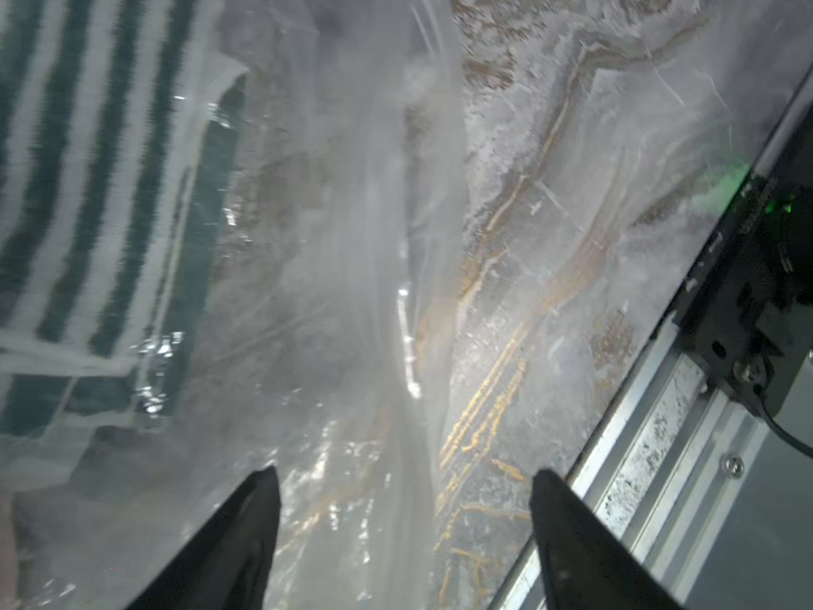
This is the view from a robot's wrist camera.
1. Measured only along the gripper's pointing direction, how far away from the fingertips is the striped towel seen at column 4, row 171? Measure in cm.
9 cm.
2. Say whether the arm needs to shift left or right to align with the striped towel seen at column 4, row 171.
Left.
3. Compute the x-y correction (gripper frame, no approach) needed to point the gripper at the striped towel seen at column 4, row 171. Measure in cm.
Left by 16 cm; up by 5 cm.
